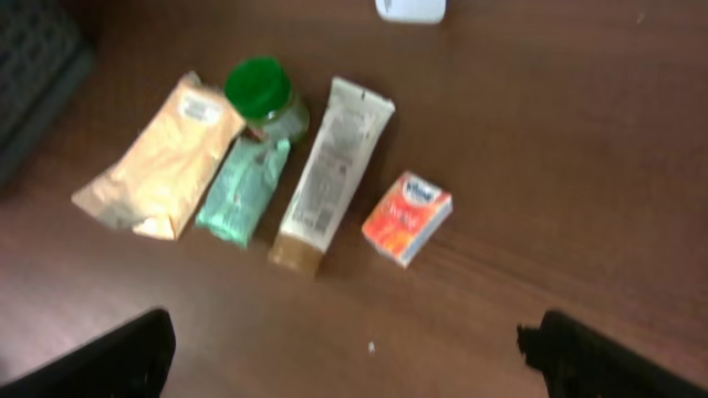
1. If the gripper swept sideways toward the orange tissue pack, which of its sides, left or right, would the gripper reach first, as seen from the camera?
left
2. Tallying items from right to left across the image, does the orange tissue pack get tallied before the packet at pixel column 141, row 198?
yes
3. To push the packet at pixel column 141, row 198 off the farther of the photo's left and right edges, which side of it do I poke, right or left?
left
